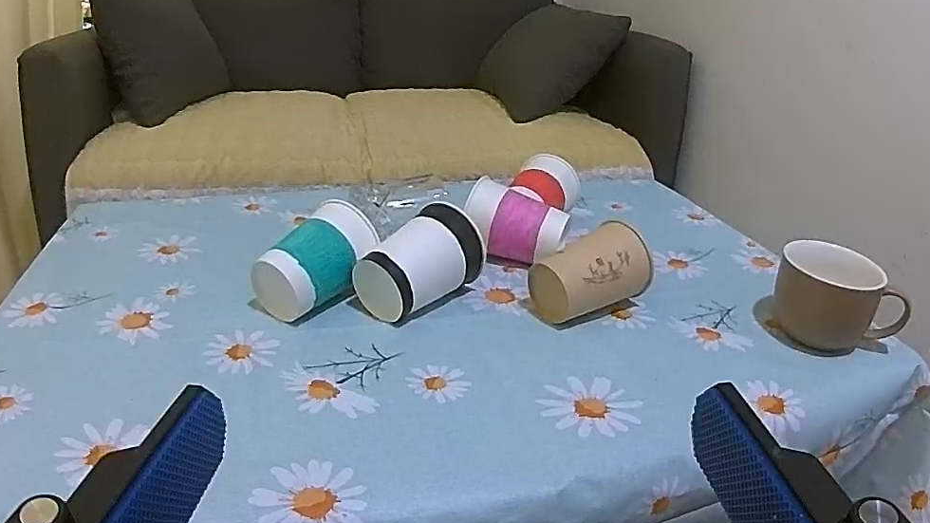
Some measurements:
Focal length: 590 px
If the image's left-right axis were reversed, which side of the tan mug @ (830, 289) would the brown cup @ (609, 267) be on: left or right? Right
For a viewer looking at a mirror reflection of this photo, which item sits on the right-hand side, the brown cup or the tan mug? The brown cup
